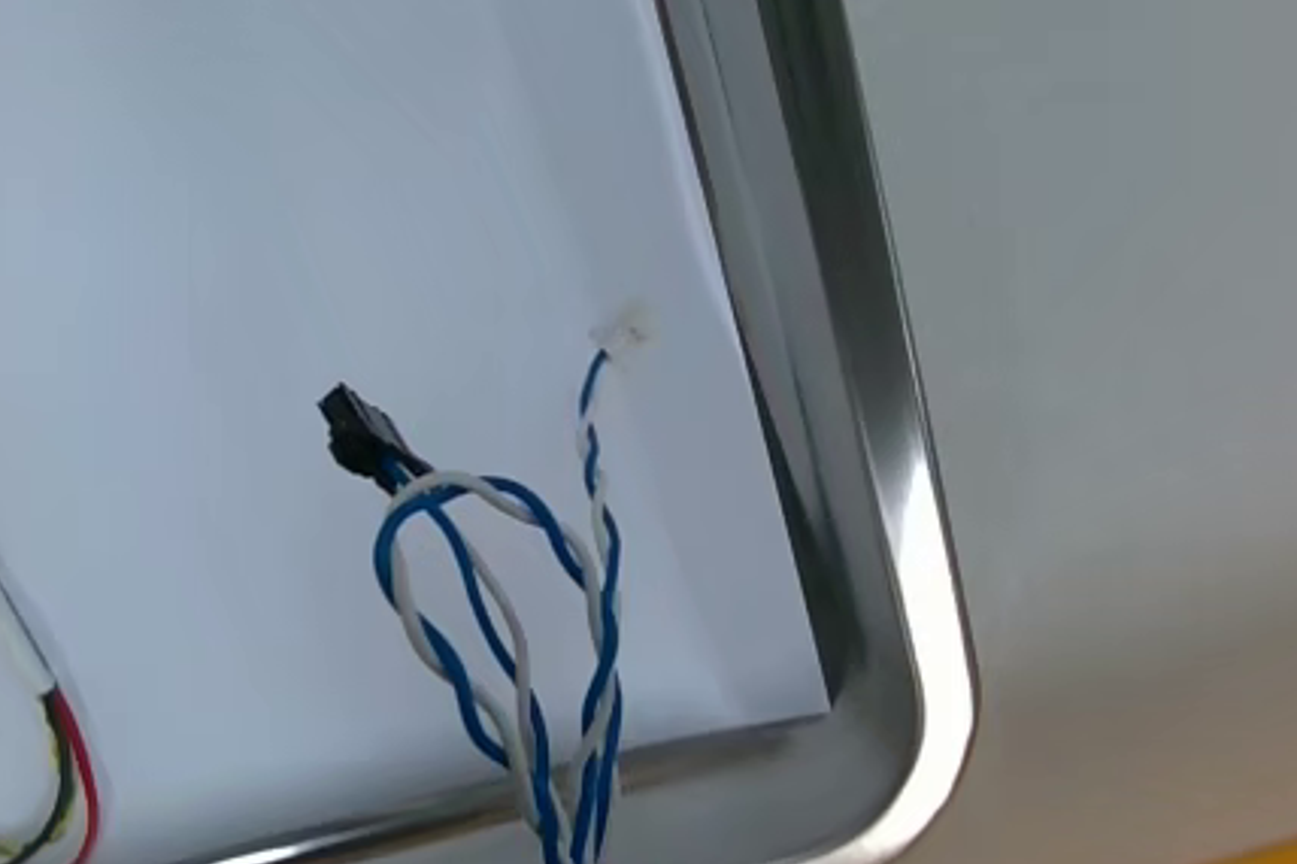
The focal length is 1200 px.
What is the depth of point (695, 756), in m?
0.228
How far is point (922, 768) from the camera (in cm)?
20.4
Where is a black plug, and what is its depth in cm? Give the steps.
Pixel: (362, 438)
Endpoints: (326, 394), (399, 484)
Size in the image = √((399 − 326)² + (484 − 394)²) = 116 px
Actual size ≈ 2.1 cm
Depth = focal length × actual size / size in the image = 1200 × 2.1 / 116 = 21.7 cm
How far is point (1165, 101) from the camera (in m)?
0.205
